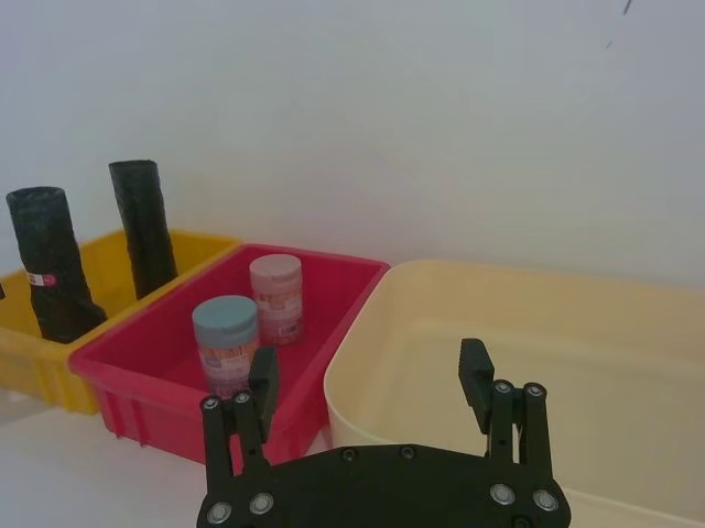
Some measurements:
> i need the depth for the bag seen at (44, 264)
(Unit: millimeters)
347 millimeters
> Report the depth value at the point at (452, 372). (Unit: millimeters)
387 millimeters
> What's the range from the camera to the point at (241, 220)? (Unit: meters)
0.556 meters
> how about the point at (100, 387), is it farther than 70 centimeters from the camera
no
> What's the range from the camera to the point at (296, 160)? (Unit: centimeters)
49.7 centimeters
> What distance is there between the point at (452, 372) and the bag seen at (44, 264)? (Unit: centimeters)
35.4 centimeters
